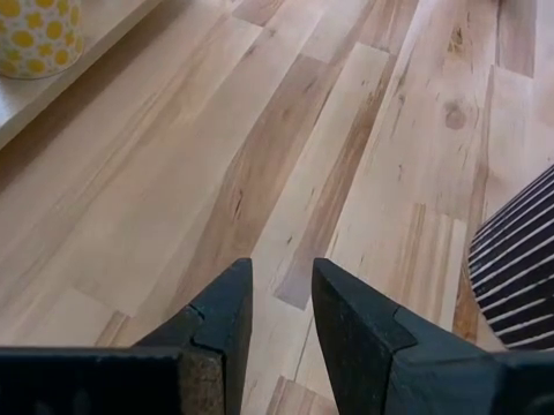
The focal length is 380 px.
[request] Quick one: depth of the point at (104, 317) in mm? A rough figure will do.
[reply] 206 millimetres.
[request] distance camera the point at (73, 166)
In mm, please. A rough figure will do.
[reply] 254 millimetres.
[request] Camera-to-point at (495, 166) range in mm? A rough figure will do.
[reply] 318 millimetres.
[request] How far back from the lens is the point at (432, 156) in mm? A rough figure will do.
[reply] 314 millimetres.
